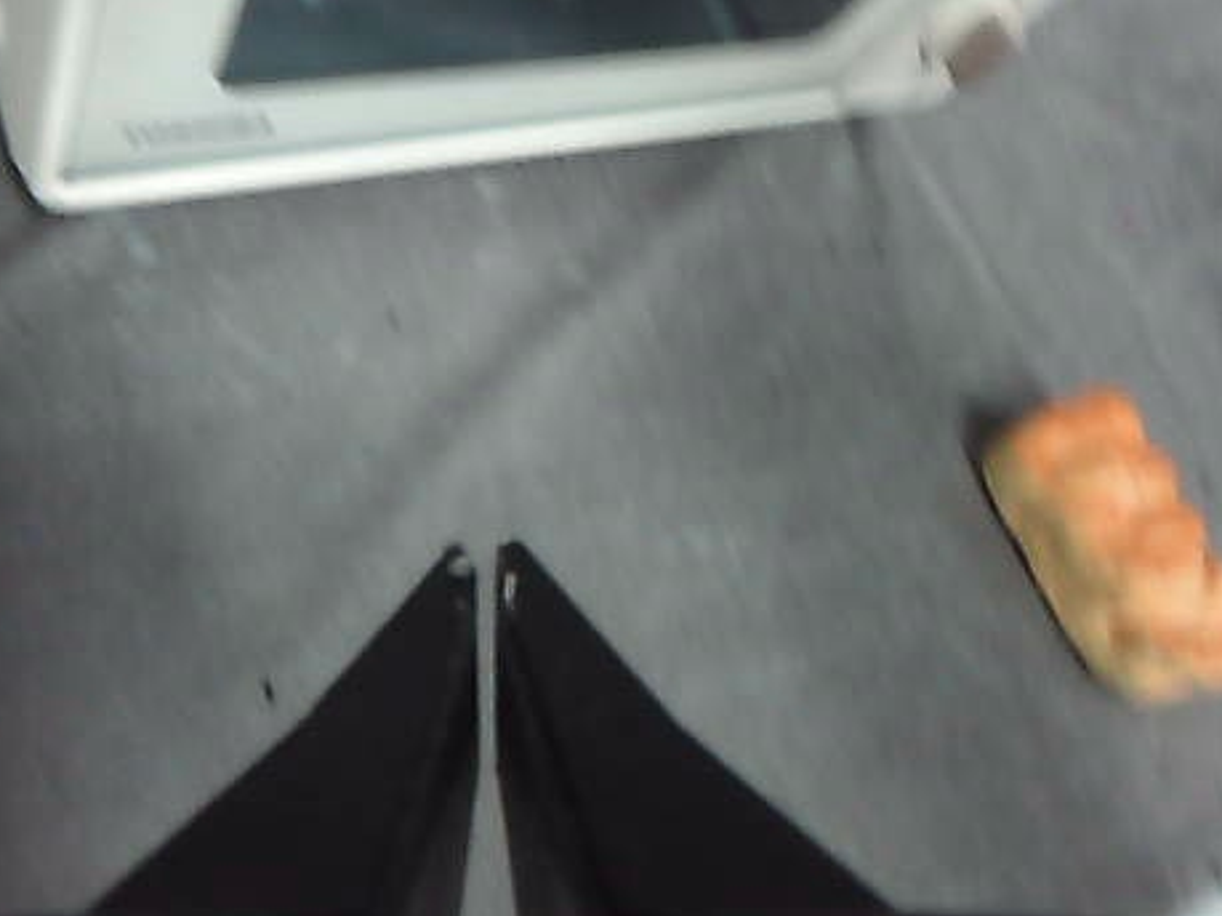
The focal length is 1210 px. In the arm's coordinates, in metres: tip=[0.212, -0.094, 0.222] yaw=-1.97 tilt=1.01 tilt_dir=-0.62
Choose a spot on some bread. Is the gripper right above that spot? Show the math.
Bread: pixel (1130, 544)
Spot straight below the gripper: (209, 874)
Error right in the picture ≈ 0.284 m
Error up in the picture ≈ 0.109 m
Picture right, in the arm's axes = (cos(yaw), sin(yaw)) = (cos(-1.97), sin(-1.97)) = (-0.389, -0.921)
Picture up, in the arm's axes = (-sin(yaw), cos(yaw)) = (0.921, -0.389)
Move = error right × picture right + error up × picture up = 0.284 × (-0.389, -0.921) + 0.109 × (0.921, -0.389) = (-0.010, -0.304) m
New position = tip + move = (0.212, -0.094) + (-0.010, -0.304) = (0.202, -0.398) m
Length of the move = √((-0.010)² + (-0.304)²) = 0.304 m
Lined up (within 0.02 m)? 0.304 ≥ 0.02, so no
